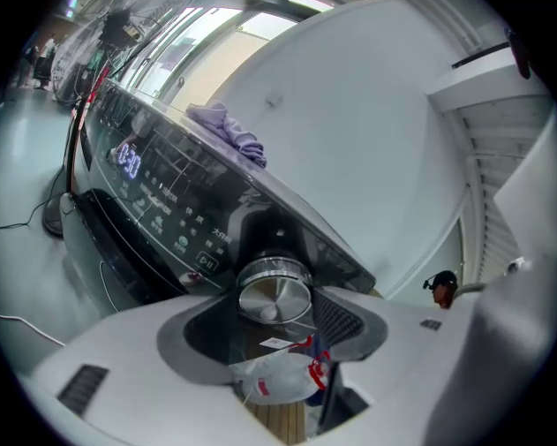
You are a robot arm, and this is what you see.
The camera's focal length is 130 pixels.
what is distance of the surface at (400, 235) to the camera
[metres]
0.891

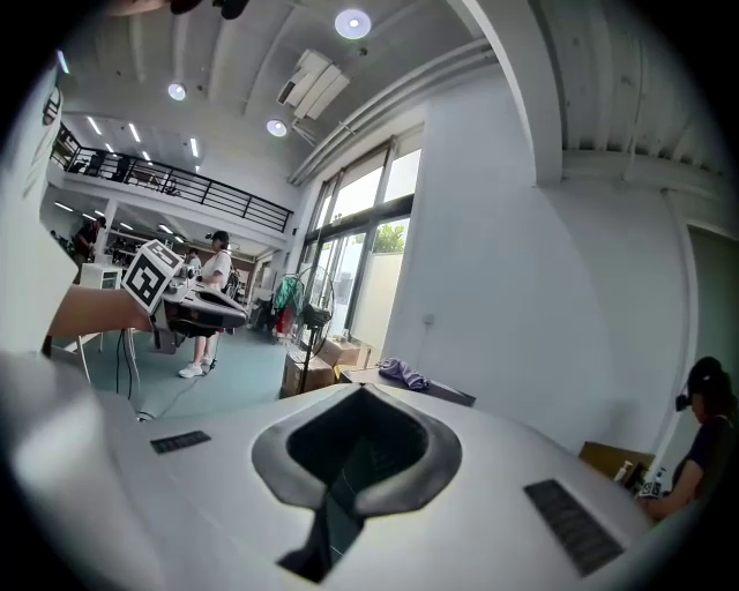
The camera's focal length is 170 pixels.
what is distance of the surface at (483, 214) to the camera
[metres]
1.175

